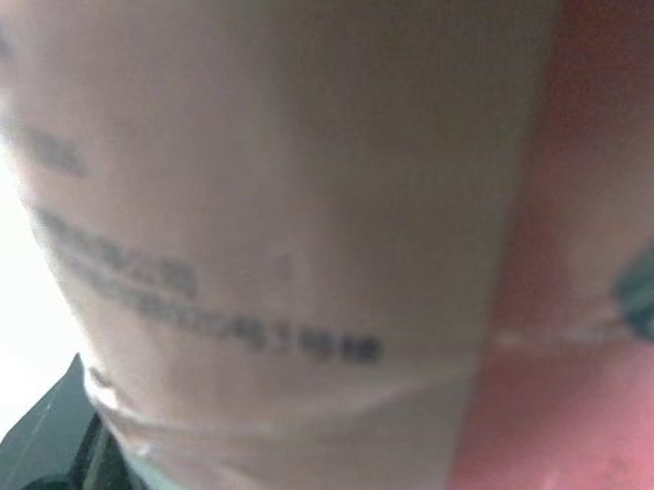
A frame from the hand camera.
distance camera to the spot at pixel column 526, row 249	0.071 m
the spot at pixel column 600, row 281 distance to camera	0.077 m
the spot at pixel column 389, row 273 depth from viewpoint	0.072 m
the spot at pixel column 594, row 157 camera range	0.068 m
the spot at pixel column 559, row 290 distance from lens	0.075 m
